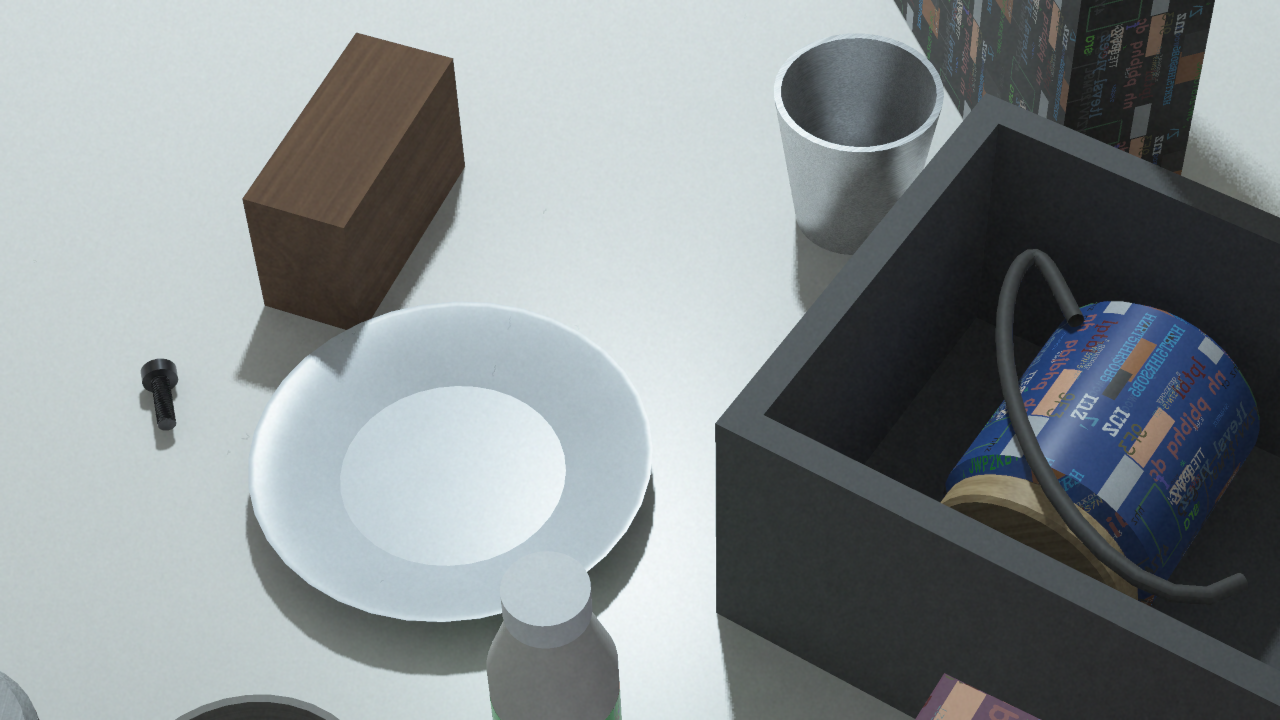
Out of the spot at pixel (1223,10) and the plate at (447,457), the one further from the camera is the spot at pixel (1223,10).
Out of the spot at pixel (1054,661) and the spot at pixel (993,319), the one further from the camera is the spot at pixel (993,319).
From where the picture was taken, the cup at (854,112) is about 1.139 metres away.
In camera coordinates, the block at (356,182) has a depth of 1.075 metres.
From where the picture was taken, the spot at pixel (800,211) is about 1.129 metres away.
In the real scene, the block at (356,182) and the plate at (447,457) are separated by 0.122 metres, point to point.
